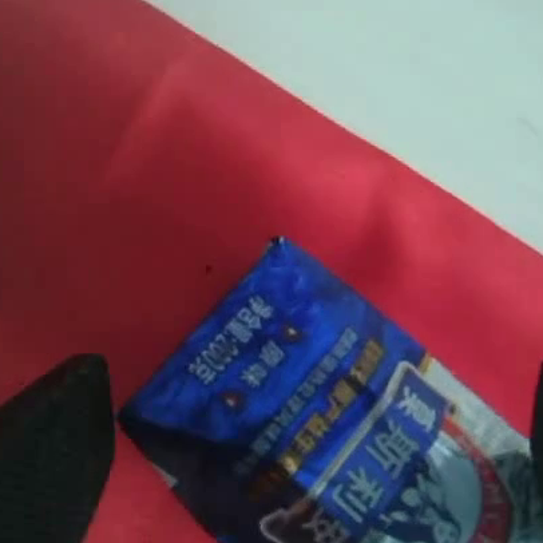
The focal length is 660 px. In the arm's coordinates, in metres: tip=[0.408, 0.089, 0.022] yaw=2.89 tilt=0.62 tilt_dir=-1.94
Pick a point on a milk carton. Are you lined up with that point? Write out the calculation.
Milk carton: pixel (324, 420)
Spot straight below the gripper: (329, 405)
Gap right in the image ≈ -0.001 m
Gap up in the image ≈ -0.002 m
Image right, in the arm's axes = (cos(yaw), sin(yaw)) = (cos(2.89), sin(2.89)) = (-0.969, 0.249)
Image up, in the arm's axes = (-sin(yaw), cos(yaw)) = (-0.249, -0.969)
Move = gap right × image right + gap up × image up = -0.001 × (-0.969, 0.249) + (-0.002) × (-0.249, -0.969) = (0.001, 0.002) m
New position = tip + move = (0.408, 0.089) + (0.001, 0.002) = (0.409, 0.091) m
Length of the move = √(0.001² + 0.002²) = 0.002 m
Lined up (within 0.02 m)? 0.002 < 0.02, so yes
